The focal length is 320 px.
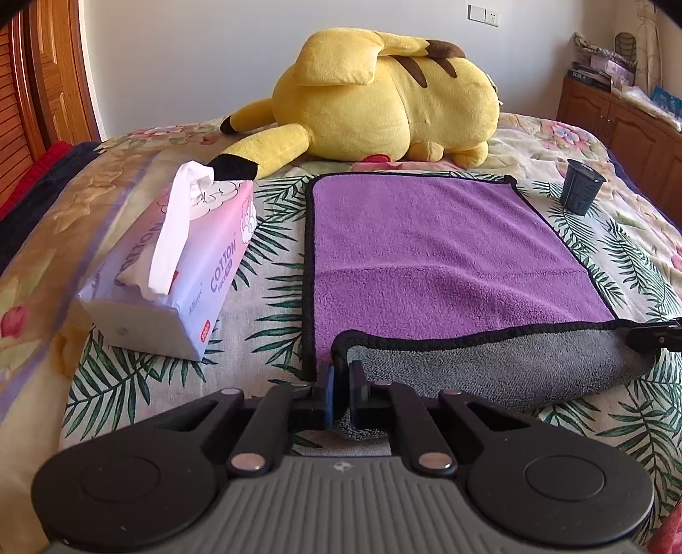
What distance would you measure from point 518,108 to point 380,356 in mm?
1837

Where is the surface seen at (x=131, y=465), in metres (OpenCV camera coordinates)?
(-0.046, 0.037, 0.049)

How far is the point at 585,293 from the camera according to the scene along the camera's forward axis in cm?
24.4

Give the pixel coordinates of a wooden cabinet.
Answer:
(627, 128)

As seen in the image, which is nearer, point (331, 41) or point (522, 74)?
point (331, 41)

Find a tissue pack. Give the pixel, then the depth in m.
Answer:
(179,264), 0.177 m

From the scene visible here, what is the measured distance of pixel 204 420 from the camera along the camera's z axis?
0.073m

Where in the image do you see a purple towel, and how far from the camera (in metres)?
(435,252), 0.273 metres

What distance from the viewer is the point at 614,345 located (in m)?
0.188

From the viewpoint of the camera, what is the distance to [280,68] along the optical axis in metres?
1.148

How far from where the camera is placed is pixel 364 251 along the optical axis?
0.272 meters

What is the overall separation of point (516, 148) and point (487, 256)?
1.718ft

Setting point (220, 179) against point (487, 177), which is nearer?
point (220, 179)

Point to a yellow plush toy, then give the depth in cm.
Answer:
(384, 98), 40.5 cm

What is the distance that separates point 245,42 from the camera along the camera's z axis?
1.024 m

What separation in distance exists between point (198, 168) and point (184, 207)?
54 millimetres

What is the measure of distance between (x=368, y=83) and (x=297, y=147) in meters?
0.139

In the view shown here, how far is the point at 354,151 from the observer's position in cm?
43.7

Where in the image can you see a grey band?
[490, 362]

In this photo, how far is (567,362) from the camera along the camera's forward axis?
17.9 centimetres

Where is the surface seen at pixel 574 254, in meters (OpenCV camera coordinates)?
(0.259, -0.045, 0.285)

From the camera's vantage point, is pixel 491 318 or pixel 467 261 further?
pixel 467 261
